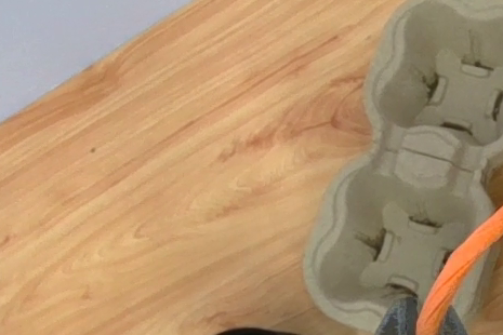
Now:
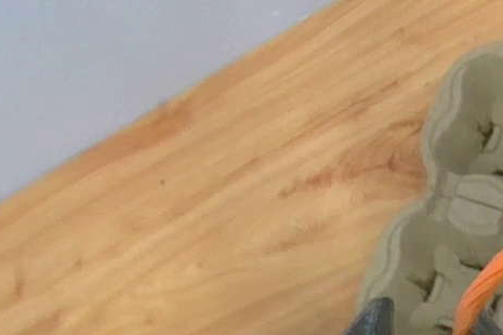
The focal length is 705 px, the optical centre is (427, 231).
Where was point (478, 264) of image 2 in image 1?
[428, 220]
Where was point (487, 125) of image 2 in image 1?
[432, 77]
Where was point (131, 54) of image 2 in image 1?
[50, 12]
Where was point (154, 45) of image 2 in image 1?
[74, 3]
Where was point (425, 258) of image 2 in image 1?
[373, 216]
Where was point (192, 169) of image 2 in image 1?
[124, 134]
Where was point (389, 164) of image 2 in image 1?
[332, 122]
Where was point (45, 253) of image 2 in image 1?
out of view
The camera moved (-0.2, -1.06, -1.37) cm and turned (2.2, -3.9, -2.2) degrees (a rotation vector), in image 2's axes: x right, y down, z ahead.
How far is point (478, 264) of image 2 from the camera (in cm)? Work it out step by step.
In image 1: (428, 220)
Lens distortion: small
With the camera's turn undone = (428, 220) rotated by (-2.2, 3.9, 2.2) degrees = (476, 248)
Parallax in y = 248 - 264 = -16 px
Pixels from centre = 248 - 231 = 17 px
Depth = (focal length * move down - pixels from centre * move ahead) / parallax = (705 * (-1.06) - 17 * (-1.37)) / (-16) = (-747.3 - (-23.29)) / (-16) = -724.01 / (-16) = 45.3 cm
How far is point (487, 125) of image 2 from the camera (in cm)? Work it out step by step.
In image 1: (432, 77)
Lens distortion: small
With the camera's turn undone = (432, 77) rotated by (-2.2, 3.9, 2.2) degrees = (485, 106)
Parallax in y = 106 - 125 = -19 px
Pixels from centre = 106 - 231 = -125 px
Depth = (focal length * move down - pixels from centre * move ahead) / parallax = (705 * (-1.06) - (-125) * (-1.37)) / (-19) = (-747.3 - 171.25) / (-19) = -918.55 / (-19) = 48.3 cm
